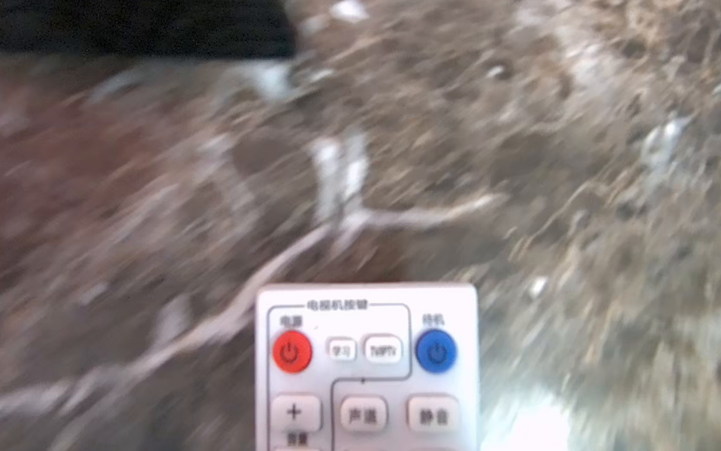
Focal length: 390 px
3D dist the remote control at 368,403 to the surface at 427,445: 0.015 meters
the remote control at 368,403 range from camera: 0.080 meters
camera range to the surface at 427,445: 0.078 meters
